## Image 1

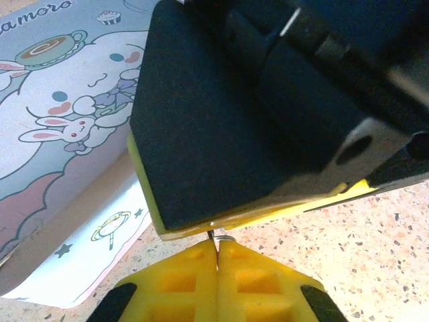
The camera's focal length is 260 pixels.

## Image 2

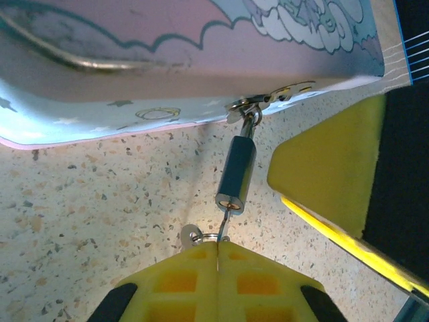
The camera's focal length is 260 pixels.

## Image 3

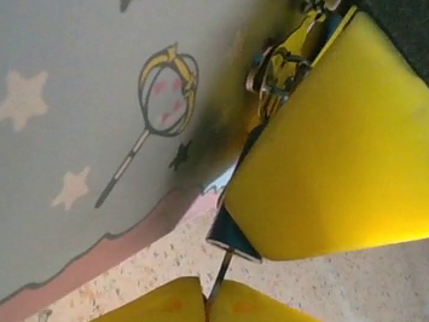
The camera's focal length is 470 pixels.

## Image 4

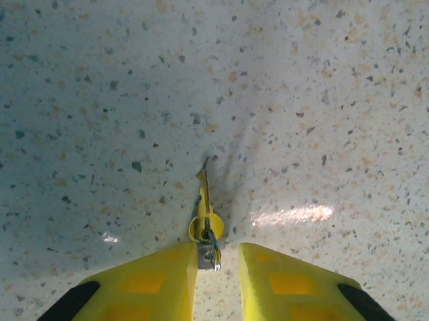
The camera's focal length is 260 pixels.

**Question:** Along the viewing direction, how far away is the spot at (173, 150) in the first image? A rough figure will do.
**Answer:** 0.06 meters

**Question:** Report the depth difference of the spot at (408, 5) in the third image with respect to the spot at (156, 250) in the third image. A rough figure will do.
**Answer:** -0.14 meters

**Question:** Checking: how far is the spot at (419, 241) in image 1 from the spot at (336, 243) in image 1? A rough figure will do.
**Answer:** 0.05 meters

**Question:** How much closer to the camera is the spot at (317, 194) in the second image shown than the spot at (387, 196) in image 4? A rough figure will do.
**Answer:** 0.05 meters

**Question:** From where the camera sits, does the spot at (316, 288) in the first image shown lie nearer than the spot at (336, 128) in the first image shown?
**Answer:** no

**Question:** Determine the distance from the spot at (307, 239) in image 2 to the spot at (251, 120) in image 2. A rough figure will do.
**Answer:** 0.13 meters

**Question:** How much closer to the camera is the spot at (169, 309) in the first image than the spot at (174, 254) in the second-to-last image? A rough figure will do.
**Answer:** 0.15 meters

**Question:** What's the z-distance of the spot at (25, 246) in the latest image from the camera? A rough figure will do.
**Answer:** 0.10 meters

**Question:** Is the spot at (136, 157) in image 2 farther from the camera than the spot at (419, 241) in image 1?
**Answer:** no

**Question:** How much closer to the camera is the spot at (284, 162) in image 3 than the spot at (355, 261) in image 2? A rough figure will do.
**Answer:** 0.16 meters

